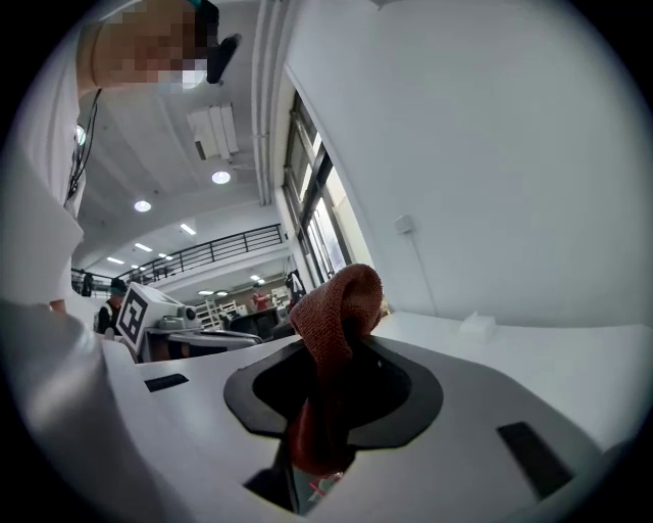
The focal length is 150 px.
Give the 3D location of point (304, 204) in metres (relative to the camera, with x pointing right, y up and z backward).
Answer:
(-0.526, 1.062, -2.889)

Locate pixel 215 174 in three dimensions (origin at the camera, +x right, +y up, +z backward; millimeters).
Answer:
(-3393, 2496, -3558)

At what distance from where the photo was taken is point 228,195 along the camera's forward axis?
4665 mm

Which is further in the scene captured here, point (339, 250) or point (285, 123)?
point (285, 123)

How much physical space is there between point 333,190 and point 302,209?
3.740 ft

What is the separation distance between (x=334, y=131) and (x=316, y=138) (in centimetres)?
145.1

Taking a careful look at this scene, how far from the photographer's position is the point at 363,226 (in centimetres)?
105.6

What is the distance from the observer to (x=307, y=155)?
2.34 m

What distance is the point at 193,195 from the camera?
4088 millimetres

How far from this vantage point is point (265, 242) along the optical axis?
15.499 feet

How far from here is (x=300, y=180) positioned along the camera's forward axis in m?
3.36

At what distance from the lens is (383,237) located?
933mm

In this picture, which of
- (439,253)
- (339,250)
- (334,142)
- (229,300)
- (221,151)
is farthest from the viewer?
(229,300)

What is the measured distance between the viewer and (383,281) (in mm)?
1029

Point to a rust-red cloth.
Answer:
[335, 307]

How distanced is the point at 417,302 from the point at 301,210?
9.460ft

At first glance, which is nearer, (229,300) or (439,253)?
(439,253)

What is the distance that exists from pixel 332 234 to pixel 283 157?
3.12m
